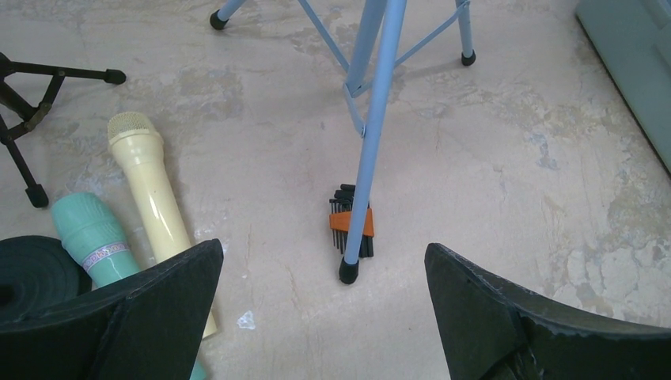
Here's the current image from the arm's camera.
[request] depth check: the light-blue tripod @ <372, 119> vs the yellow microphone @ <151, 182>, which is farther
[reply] Farther: the yellow microphone
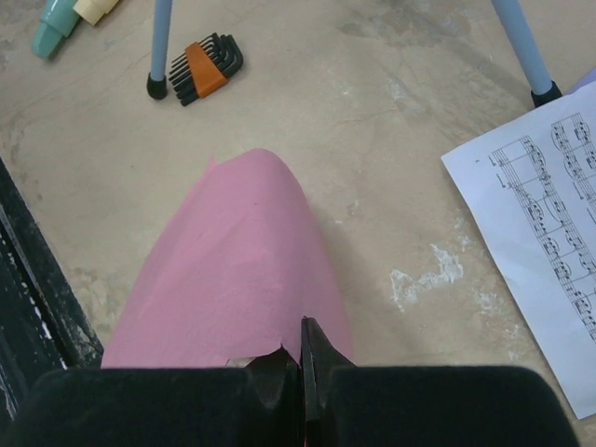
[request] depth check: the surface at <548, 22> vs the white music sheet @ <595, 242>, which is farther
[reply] Farther: the surface at <548, 22>
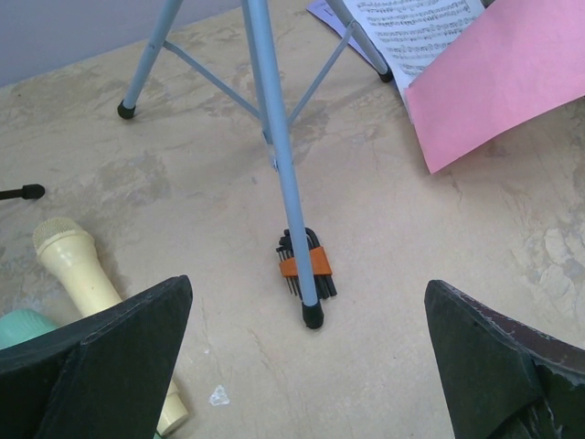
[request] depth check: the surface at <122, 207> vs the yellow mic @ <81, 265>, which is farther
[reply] Farther: the surface at <122, 207>
